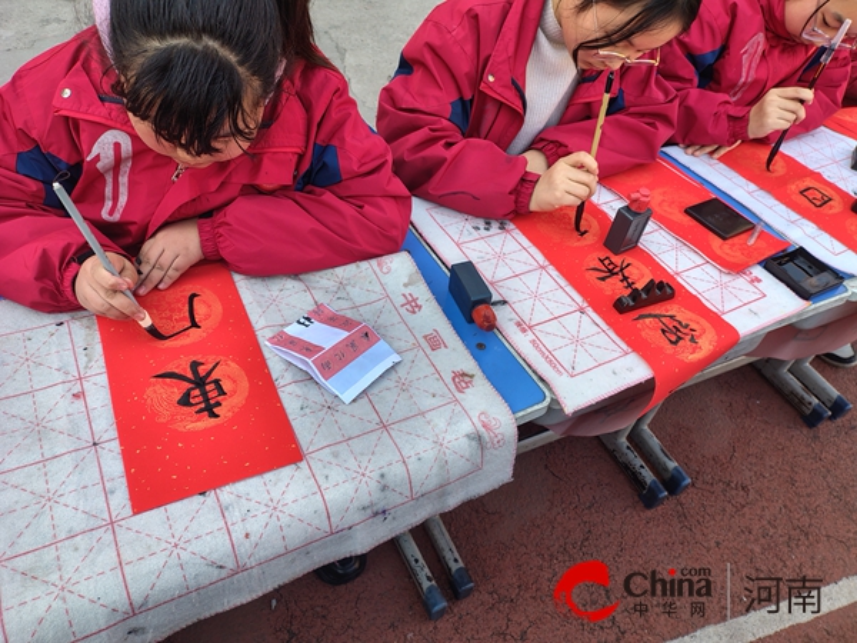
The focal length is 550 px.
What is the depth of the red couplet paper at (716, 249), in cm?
109.5
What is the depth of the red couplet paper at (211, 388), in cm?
71.7
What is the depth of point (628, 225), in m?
0.955
